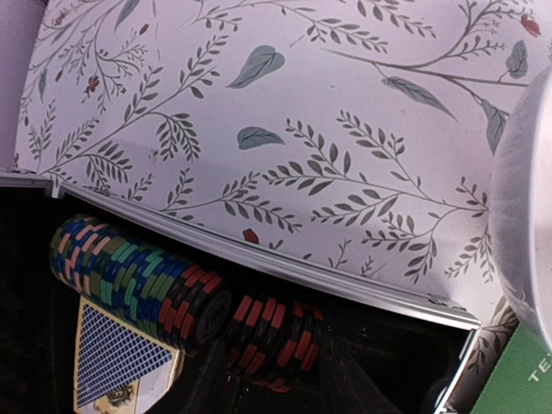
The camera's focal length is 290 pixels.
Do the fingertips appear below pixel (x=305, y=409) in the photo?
no

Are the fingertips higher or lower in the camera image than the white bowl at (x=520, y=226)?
lower

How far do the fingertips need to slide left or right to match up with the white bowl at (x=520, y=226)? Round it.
3 inches to the right

